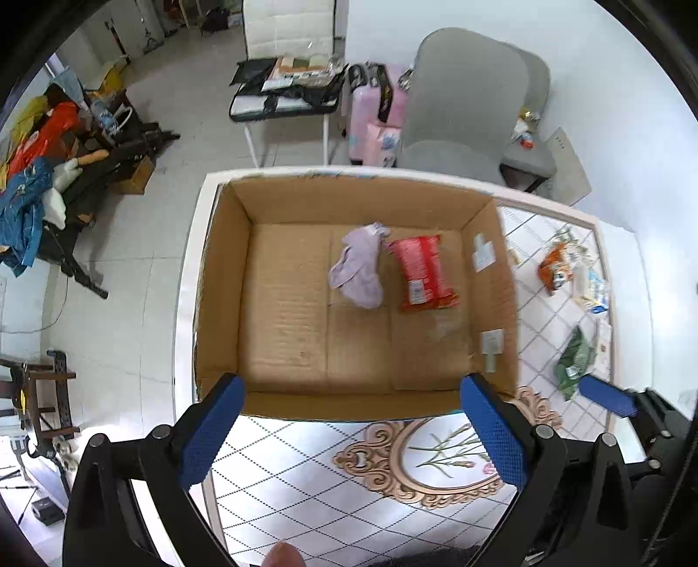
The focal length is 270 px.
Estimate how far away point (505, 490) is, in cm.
30.7
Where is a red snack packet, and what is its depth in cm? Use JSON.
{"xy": [423, 273], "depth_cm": 33.1}
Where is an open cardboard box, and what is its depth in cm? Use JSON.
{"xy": [223, 279], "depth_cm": 28.4}
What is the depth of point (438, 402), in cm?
26.1
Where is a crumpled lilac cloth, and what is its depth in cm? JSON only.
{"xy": [360, 271], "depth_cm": 32.1}
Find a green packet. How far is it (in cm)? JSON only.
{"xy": [574, 362], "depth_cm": 33.0}
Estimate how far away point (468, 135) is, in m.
0.719
